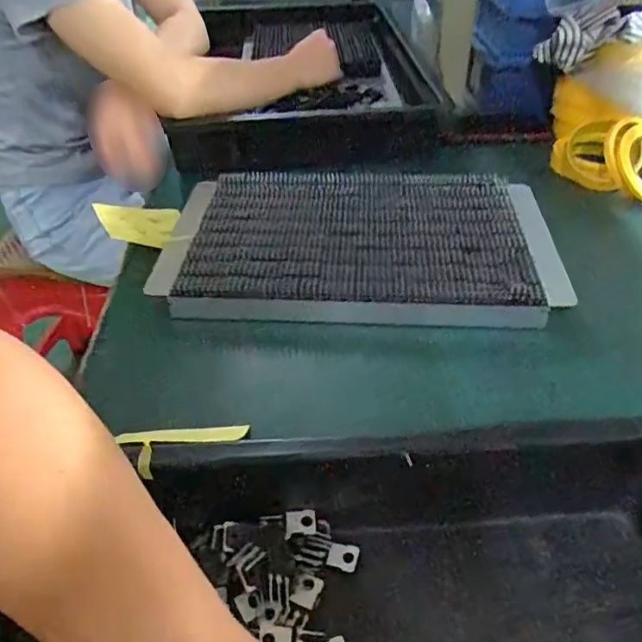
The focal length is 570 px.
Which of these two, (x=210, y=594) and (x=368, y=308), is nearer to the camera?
(x=210, y=594)

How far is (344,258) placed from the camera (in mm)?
536

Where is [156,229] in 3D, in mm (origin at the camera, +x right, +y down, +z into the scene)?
(-182, -102, 630)

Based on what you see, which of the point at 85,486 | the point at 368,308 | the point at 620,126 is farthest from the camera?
the point at 620,126

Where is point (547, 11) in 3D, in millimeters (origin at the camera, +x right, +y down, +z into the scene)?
(304, -415, 762)

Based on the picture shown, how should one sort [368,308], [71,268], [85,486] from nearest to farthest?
[85,486] → [368,308] → [71,268]

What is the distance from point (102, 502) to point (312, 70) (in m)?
0.90

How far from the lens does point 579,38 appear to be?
71.9cm

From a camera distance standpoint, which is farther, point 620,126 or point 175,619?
point 620,126

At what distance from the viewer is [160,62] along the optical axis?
0.69 metres

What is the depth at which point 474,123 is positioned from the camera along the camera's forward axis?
0.79m

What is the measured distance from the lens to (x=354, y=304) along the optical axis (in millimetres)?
494

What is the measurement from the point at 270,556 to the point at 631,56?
28.91 inches

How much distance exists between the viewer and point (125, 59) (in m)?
0.73

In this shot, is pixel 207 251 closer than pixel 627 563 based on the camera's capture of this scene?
No

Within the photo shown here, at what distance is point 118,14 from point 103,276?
0.41 m

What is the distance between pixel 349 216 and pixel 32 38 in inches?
20.42

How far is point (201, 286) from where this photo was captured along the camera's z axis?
507 mm

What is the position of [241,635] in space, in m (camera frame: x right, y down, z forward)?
(-0.029, 0.114, 0.205)

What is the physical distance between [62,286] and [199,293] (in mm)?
643

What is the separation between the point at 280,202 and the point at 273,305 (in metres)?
0.16

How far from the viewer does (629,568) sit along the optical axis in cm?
31.7

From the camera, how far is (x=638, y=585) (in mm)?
312
